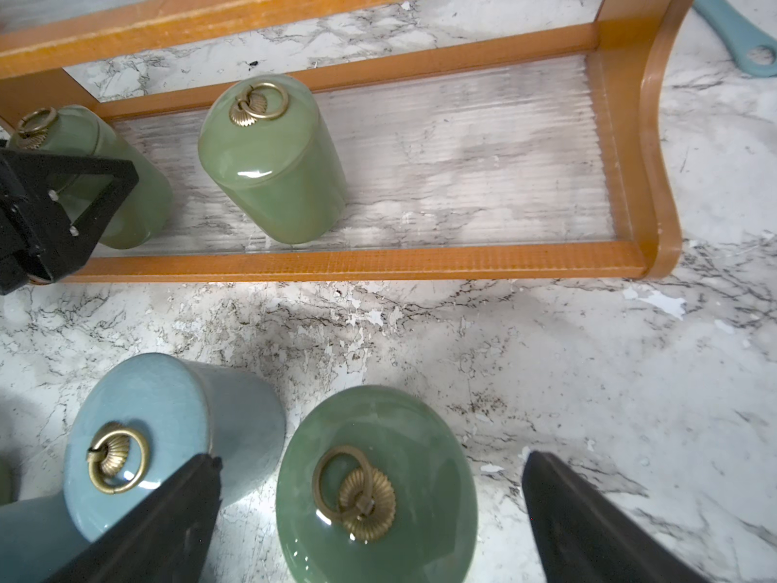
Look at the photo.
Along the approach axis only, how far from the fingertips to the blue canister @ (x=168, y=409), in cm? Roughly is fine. 4 cm
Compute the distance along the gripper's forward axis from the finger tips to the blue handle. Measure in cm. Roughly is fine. 23 cm
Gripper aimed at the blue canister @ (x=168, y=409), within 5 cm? No
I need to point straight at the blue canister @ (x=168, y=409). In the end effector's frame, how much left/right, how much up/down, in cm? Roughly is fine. 9 cm to the left, then 2 cm down
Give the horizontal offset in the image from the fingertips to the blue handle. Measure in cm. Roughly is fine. 27 cm to the right
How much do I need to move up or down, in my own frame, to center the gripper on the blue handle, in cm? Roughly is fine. 14 cm up
